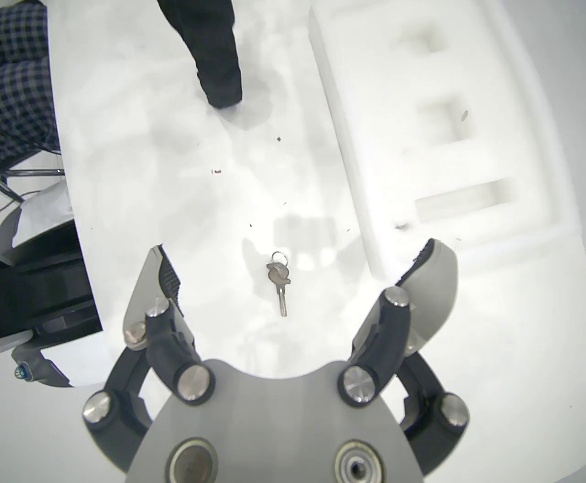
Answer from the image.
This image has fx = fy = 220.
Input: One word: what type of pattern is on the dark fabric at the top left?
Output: Plaid
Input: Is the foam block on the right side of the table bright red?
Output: No, the foam block is white.
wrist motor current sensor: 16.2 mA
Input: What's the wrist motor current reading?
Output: The wrist motor current reads 16.2 mA.
Input: How far is it from the spot seen at (x=279, y=281) over to the spot at (x=174, y=49)? Tell me briefly.
Output: About 328 millimeters apart.
Input: What's the depth of the spot at (x=81, y=24) in this frame? Tell me briefly.
Output: Depth: 290 millimeters.
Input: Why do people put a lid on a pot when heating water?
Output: A lid traps heat and steam, so the water boils faster.
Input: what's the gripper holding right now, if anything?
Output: Nothing, it's empty
Input: Which sits in front relative to the camera, the spot at (x=474, y=198) or the spot at (x=174, y=49)? Tell me briefly.
Output: The spot at (x=474, y=198), it seems.
Input: Please verify whether the lens is less than 100 millimeters from the spot seen at (x=279, y=281).
Output: no
